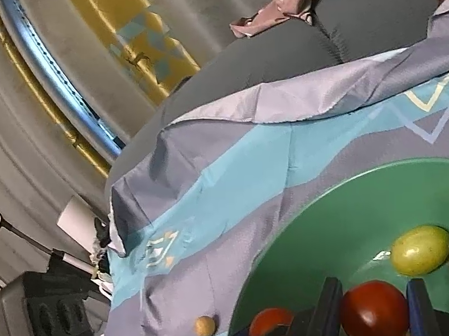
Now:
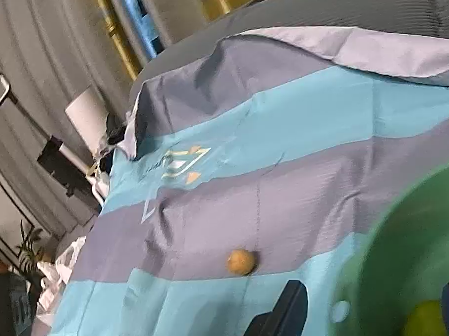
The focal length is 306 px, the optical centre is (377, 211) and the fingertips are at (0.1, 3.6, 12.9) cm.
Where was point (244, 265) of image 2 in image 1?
[206, 329]
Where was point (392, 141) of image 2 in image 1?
[300, 187]
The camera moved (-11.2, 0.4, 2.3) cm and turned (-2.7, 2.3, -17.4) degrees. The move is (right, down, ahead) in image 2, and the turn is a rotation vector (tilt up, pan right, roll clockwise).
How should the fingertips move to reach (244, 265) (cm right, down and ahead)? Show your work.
Match in image 1: (206, 329)
Lens distortion: too large to triangulate
Depth by eye ≈ 26.3 cm
Right of the camera ≈ -12.4 cm
Down from the camera ≈ 5.1 cm
From the fingertips = (right, down, depth) - fingertips = (-12.4, 5.1, 26.3) - (0.1, 3.6, 12.9) = (-12.5, 1.5, 13.4) cm
Would closing now pinch that exact spot? no
